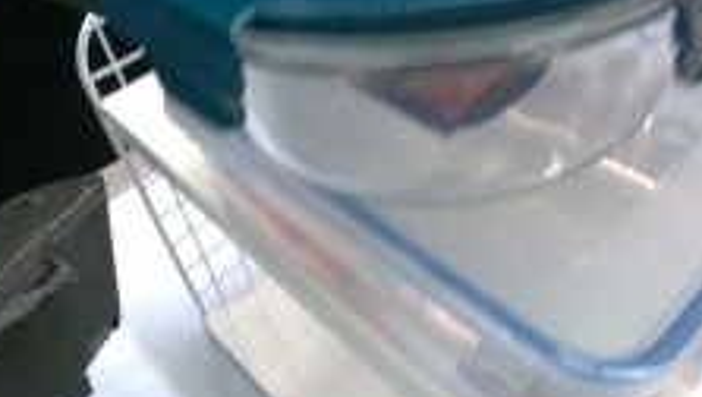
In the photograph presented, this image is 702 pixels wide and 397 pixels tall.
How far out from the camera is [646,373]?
13.9 cm

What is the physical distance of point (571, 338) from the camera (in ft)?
0.473

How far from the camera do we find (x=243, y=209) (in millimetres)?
264

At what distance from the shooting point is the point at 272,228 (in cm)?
24.5

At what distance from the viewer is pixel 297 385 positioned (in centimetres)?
43.7

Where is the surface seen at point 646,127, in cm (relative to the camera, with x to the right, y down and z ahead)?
(8.1, -1.9, 18.4)

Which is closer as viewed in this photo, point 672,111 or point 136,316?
point 672,111

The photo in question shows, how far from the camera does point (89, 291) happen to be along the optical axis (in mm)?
86

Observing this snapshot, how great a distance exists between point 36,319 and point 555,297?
11.1 centimetres

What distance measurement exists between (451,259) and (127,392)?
371 mm

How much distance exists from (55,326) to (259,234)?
7.24 inches

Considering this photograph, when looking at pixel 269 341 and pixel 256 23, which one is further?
pixel 269 341

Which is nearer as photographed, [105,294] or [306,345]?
[105,294]

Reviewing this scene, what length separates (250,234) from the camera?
0.887 ft

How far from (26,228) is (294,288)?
185 millimetres

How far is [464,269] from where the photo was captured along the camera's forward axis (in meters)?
0.160

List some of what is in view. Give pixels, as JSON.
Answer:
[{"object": "bowl", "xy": [458, 23]}]

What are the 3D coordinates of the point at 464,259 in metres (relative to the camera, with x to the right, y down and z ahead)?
(0.027, 0.014, 0.162)
